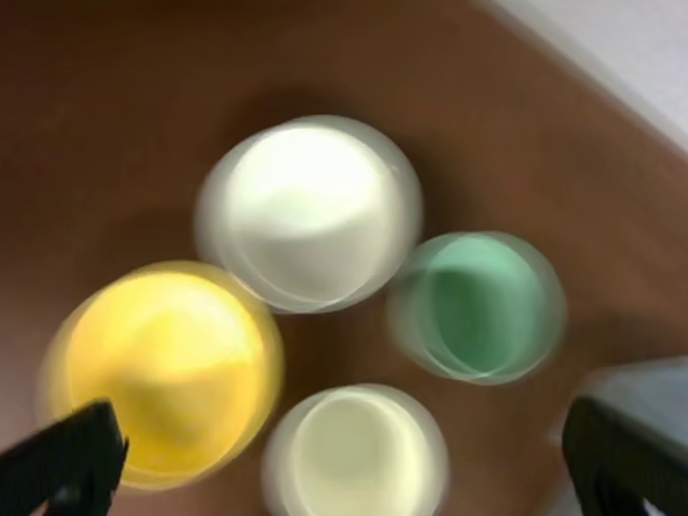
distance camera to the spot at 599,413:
8.3 centimetres.
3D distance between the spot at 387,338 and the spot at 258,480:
12.5 centimetres.
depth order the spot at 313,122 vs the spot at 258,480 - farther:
The spot at 313,122.
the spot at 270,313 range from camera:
32.1 centimetres.
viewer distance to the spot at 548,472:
32.1 centimetres.
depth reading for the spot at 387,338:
32.5 centimetres.
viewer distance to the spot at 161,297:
30.6 centimetres.
